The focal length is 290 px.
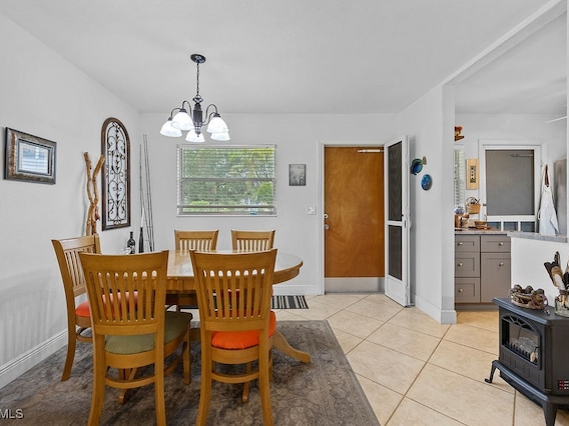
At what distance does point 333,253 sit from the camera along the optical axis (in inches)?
166

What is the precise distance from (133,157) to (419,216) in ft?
12.0

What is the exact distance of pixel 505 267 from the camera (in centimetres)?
347

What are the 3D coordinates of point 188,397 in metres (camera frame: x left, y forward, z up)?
(0.61, 1.84, -1.17)

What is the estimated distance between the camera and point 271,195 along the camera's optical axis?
4.04m

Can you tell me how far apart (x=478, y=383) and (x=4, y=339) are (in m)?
3.23

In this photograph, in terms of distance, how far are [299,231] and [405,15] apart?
8.71 feet

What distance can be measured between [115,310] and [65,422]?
2.51 feet

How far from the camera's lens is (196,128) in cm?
236

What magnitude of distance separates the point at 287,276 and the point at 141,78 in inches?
97.1

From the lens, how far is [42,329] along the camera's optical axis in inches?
89.4

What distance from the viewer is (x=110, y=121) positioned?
10.6 ft

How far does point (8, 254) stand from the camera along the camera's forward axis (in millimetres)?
1953

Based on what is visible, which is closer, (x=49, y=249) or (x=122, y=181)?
(x=49, y=249)

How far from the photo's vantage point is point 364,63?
2.64 meters

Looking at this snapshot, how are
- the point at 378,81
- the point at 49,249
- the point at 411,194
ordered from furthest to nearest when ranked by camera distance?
the point at 411,194
the point at 378,81
the point at 49,249

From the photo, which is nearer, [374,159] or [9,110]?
[9,110]

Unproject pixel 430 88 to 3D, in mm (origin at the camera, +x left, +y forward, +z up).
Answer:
(-1570, 3250, 1348)

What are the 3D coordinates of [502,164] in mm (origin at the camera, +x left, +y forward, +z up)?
(-2917, 4068, 651)

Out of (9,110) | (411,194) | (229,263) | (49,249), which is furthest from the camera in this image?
(411,194)

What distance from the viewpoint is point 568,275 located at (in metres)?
1.70

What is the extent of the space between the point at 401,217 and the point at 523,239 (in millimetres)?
1519

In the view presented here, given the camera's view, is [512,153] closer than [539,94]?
No
